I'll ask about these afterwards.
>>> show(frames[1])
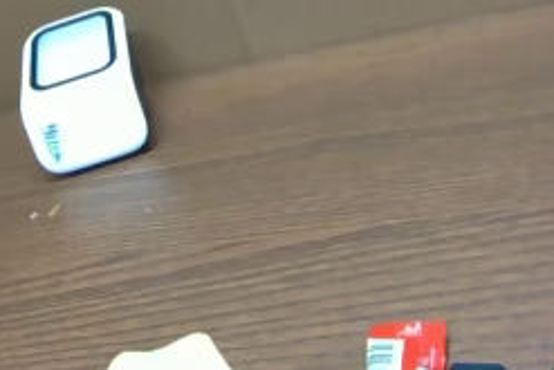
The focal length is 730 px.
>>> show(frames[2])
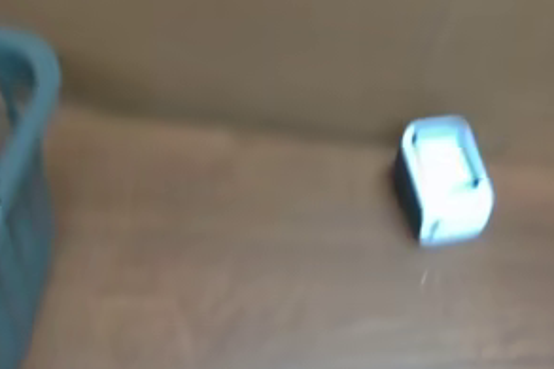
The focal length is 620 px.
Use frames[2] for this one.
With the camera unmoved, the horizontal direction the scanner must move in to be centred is left.
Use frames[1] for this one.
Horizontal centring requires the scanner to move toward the right.
